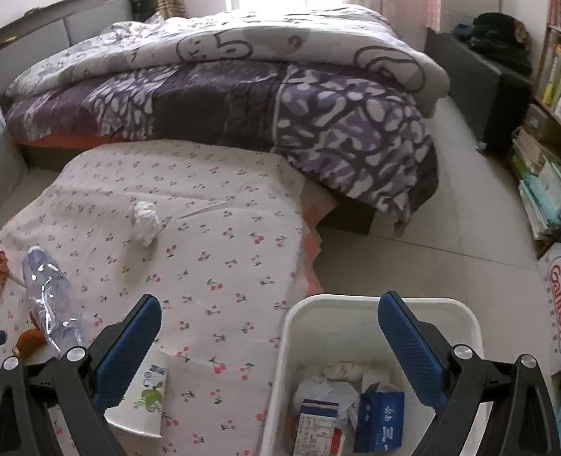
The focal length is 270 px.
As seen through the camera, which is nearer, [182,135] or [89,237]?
[89,237]

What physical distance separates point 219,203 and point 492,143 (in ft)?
3.694

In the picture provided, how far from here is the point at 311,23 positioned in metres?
0.787

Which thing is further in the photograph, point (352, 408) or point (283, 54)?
point (283, 54)

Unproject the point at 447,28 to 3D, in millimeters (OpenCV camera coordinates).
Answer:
(1093, -1260, 1127)

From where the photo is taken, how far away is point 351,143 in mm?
406

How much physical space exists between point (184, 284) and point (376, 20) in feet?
4.649

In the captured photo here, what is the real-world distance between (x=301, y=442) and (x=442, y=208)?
0.711 meters

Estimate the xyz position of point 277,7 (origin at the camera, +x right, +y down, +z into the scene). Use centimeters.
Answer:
(-0.6, -198.6, 185.3)

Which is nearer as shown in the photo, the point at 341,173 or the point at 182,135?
the point at 341,173

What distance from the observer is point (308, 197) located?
1.623ft

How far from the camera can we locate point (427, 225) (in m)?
0.666

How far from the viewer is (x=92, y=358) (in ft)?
0.201

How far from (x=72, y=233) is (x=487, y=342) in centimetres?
84.4

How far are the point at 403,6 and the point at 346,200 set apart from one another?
2.068 metres

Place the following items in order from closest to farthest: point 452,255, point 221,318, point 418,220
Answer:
point 221,318 < point 452,255 < point 418,220

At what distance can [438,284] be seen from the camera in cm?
55.1

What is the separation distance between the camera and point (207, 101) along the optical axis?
44.3 centimetres

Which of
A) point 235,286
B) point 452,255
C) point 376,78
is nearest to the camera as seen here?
point 235,286

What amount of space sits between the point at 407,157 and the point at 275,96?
242 mm

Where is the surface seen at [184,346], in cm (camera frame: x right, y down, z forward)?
(-9.3, 11.7, 23.6)

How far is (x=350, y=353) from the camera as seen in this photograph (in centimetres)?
38.4

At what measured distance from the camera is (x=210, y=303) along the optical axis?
266 mm
